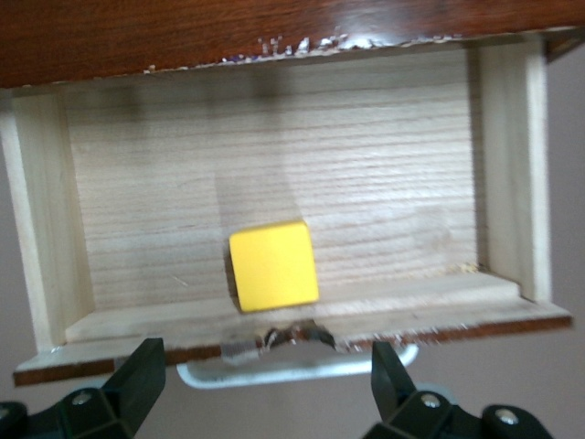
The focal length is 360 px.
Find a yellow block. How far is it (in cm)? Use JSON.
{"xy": [272, 260], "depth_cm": 21.7}
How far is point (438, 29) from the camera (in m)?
0.175
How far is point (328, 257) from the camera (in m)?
0.266
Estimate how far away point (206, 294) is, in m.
0.265
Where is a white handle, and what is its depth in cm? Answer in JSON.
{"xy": [199, 375], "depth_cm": 23.4}
